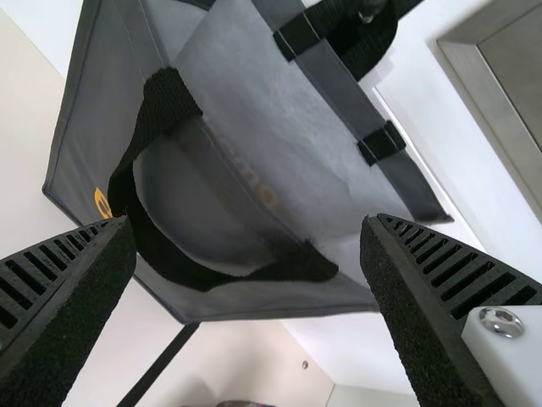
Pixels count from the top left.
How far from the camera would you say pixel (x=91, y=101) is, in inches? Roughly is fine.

Around 10 inches.

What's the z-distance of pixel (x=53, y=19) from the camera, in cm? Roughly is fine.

Around 46 centimetres.

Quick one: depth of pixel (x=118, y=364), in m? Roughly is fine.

Around 0.45 metres.

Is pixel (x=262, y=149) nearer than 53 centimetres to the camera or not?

Yes.

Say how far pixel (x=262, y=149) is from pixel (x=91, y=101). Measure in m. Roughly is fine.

Around 0.16 metres.

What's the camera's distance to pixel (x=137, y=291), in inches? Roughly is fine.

Around 20 inches.

